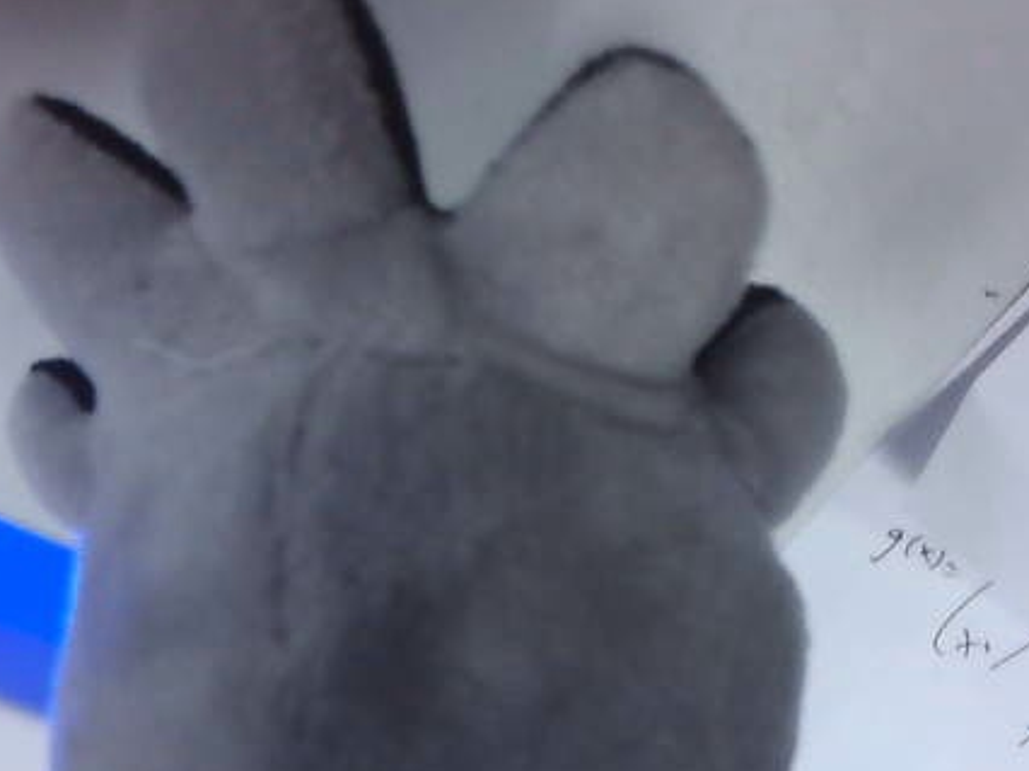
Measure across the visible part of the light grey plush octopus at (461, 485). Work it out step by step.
Actual size ~ 6.6 cm
Endpoints: (80, 530), (831, 443)
Apparent size = sqrt((831 - 80)**2 + (530 - 443)**2) = 756 px
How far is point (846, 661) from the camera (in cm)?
19.5
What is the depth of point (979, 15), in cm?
14.8
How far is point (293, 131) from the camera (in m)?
0.079
